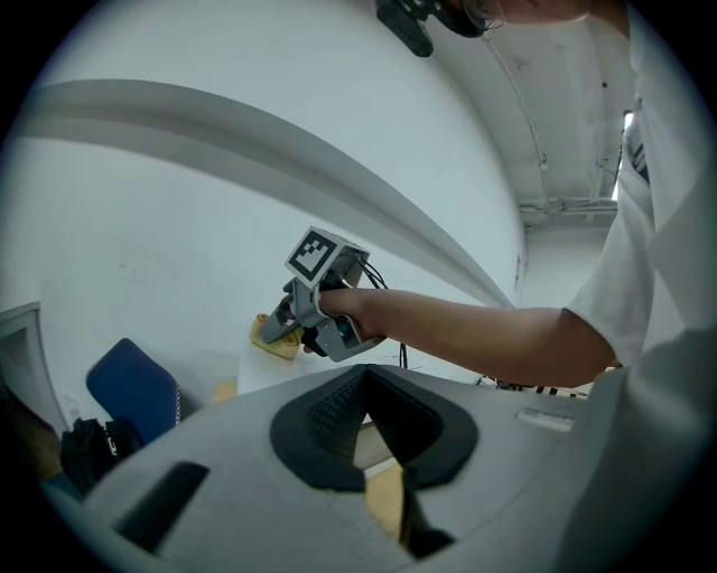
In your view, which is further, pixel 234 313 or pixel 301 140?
pixel 234 313

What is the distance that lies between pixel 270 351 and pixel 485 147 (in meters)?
2.051

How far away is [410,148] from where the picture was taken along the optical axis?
54.9 cm

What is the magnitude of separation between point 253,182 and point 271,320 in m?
0.478

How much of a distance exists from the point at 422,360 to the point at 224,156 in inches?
53.45

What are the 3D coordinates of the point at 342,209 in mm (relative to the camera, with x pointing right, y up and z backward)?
(-69, 284, -603)

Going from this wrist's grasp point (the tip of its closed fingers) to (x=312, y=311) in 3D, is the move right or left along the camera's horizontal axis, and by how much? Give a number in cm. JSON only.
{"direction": "left", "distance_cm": 6.2}

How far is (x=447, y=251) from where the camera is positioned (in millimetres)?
937

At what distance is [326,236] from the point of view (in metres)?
0.192

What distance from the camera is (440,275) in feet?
3.238

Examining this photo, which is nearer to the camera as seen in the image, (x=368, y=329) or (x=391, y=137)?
(x=368, y=329)

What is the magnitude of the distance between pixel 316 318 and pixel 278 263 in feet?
1.309

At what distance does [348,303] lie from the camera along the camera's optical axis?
19.6cm

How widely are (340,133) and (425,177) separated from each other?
0.389m

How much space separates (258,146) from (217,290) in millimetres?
476

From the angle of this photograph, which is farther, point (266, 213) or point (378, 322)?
point (266, 213)

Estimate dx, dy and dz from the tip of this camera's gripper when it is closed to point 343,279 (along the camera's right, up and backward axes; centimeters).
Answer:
(-3.2, 6.2, -13.0)

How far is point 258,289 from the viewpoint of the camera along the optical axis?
0.478 metres

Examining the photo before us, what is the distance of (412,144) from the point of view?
555mm

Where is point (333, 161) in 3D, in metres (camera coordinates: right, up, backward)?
(-0.086, 0.390, -0.461)

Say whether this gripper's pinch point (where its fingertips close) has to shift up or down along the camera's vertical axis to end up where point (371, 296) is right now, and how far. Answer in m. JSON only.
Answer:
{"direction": "up", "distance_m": 0.041}

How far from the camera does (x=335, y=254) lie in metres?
0.180

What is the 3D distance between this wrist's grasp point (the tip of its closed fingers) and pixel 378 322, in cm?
8.1

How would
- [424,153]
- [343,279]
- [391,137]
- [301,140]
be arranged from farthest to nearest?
[424,153], [391,137], [301,140], [343,279]

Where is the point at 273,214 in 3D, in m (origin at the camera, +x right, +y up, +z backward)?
(-0.274, 0.225, -0.479)

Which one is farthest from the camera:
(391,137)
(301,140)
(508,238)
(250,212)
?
(508,238)

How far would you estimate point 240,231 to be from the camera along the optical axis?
433 millimetres
